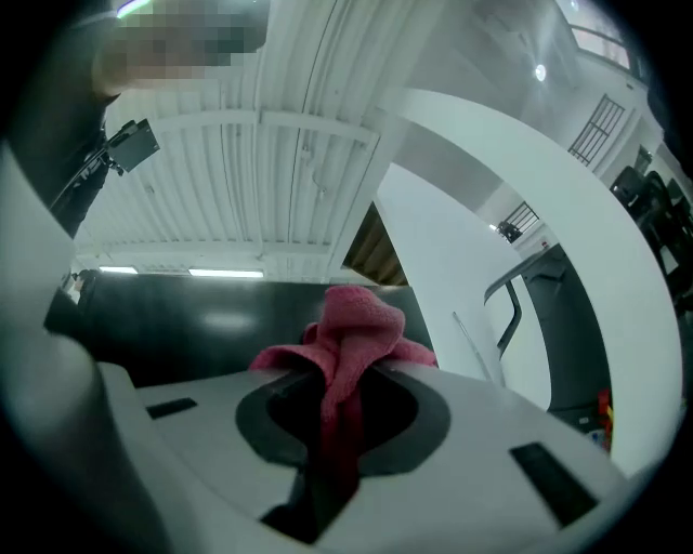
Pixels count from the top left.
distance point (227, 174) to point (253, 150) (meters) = 0.43
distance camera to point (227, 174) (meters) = 1.41
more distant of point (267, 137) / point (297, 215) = point (297, 215)
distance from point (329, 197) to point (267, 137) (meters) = 0.97
